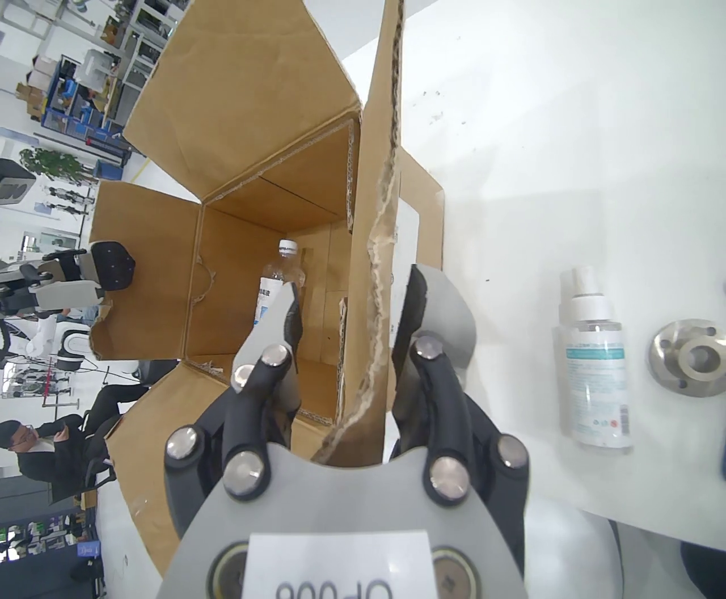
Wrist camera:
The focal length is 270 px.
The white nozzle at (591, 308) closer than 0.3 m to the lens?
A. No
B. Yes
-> B
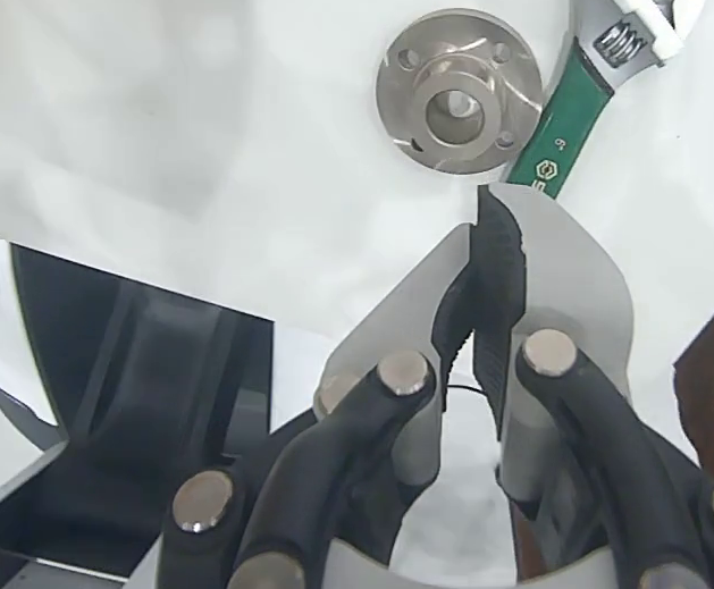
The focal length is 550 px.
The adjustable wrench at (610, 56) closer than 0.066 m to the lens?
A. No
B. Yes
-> A
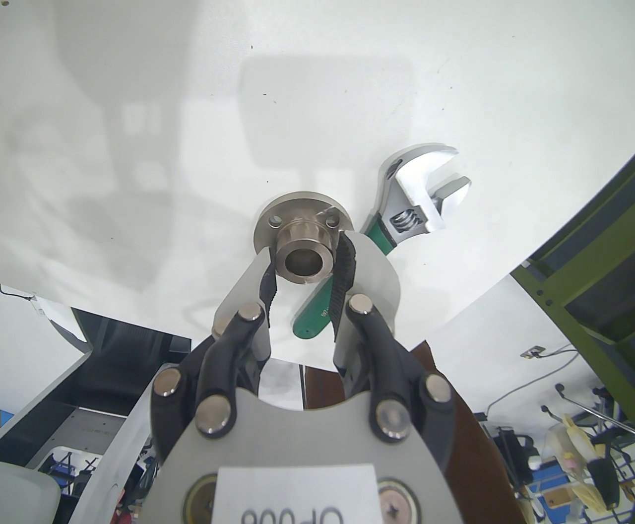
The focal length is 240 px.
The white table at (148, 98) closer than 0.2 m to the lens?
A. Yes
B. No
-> A
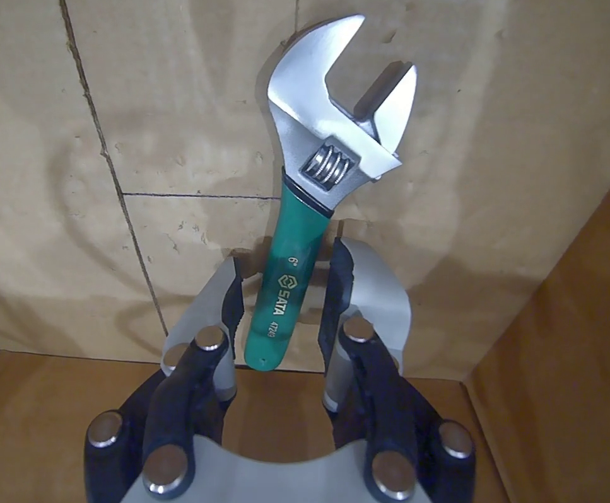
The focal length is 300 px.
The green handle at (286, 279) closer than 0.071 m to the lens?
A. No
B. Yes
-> A
